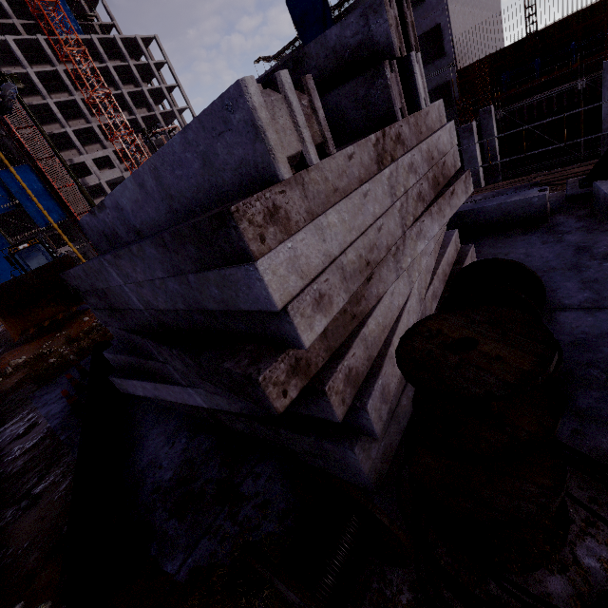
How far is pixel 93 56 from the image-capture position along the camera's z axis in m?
52.9

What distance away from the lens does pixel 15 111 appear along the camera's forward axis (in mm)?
43844

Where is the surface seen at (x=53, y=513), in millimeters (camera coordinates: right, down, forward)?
(-3003, 2513, 3646)

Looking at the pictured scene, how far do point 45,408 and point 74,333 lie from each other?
6.89m

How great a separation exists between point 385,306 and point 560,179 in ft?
23.1

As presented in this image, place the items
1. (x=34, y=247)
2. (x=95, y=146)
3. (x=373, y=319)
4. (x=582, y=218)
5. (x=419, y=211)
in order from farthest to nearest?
(x=95, y=146) → (x=34, y=247) → (x=582, y=218) → (x=419, y=211) → (x=373, y=319)

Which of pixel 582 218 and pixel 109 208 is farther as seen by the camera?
pixel 582 218

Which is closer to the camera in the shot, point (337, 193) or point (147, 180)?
point (337, 193)

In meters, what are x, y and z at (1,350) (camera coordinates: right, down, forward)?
(-16.03, 2.44, 16.11)

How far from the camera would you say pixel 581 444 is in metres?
2.16

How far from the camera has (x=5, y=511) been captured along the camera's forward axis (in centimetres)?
408

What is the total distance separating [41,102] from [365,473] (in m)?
65.5

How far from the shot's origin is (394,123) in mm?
2893

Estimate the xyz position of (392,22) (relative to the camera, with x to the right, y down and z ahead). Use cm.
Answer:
(82, -261, 282)

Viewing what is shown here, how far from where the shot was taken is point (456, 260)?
14.9 ft

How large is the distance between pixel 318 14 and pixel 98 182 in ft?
140

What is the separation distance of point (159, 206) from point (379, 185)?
1.91 metres

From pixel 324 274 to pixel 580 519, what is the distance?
215cm

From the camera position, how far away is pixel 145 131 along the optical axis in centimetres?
3272

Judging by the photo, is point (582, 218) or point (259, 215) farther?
point (582, 218)

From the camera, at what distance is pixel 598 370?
258cm

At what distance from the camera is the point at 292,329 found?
5.83 feet

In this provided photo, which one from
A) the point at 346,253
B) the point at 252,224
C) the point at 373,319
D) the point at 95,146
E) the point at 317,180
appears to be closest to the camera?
the point at 252,224
